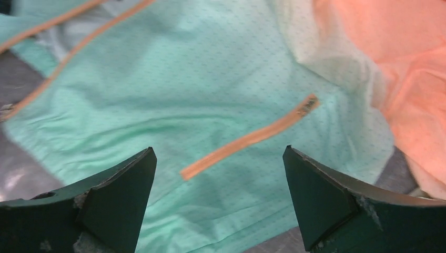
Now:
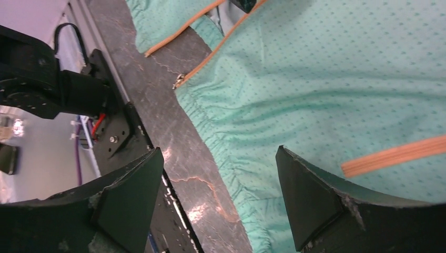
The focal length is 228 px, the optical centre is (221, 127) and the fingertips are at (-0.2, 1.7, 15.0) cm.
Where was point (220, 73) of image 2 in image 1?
[59, 105]
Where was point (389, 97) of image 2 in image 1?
[203, 118]
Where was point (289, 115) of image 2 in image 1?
[133, 139]
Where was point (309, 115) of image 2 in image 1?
[149, 138]
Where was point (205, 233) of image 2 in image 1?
out of view
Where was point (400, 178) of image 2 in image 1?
[217, 173]
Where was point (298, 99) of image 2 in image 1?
[140, 125]
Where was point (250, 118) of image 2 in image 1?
[100, 145]
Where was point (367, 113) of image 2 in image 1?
[191, 131]
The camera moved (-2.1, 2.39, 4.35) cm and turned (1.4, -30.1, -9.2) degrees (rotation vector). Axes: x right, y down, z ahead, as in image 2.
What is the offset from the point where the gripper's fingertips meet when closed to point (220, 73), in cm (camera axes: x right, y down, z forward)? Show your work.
Same point in image 1: (59, 105)
Lens distortion: small
Corrected for the turn = (59, 105) rotated by (-1.4, 30.1, 9.2) degrees = (204, 102)
Disparity in y = 102 - 73 = 29 px
Pixels from centre = 102 - 127 = -25 px
Depth = (focal length * move down - pixels from centre * move ahead) / disparity = (228 * 2.39 - (-25) * 4.35) / 29 = (544.92 - (-108.75)) / 29 = 653.67 / 29 = 22.5 cm
Right of the camera = (x - centre x) * depth / focal length = (220 - 221) * 22.5 / 228 = -0.1 cm
Down from the camera = (y - centre y) * depth / focal length = (73 - 127) * 22.5 / 228 = -5.3 cm
Offset = (right, down, depth) - fingertips = (-0.1, -5.3, 22.5) - (-0.2, 1.7, 15.0) = (0.1, -7.0, 7.5) cm
Between the fingers? no
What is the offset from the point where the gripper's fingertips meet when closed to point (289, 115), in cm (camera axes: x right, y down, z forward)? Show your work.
Same point in image 1: (133, 139)
Lens distortion: small
Corrected for the turn = (133, 139) rotated by (-1.4, 30.1, 9.2) degrees = (255, 140)
Disparity in x = 255 - 289 = -34 px
Pixels from centre = 255 - 221 = 34 px
Depth = (focal length * move right - pixels from centre * move ahead) / disparity = (228 * (-2.1) - 34 * 4.35) / (-34) = (-478.8 - 147.9) / (-34) = -626.7 / (-34) = 18.4 cm
Right of the camera = (x - centre x) * depth / focal length = (289 - 221) * 18.4 / 228 = 5.5 cm
Down from the camera = (y - centre y) * depth / focal length = (115 - 127) * 18.4 / 228 = -1.0 cm
Offset = (right, down, depth) - fingertips = (5.5, -1.0, 18.4) - (-0.2, 1.7, 15.0) = (5.7, -2.7, 3.4) cm
Between the fingers? no
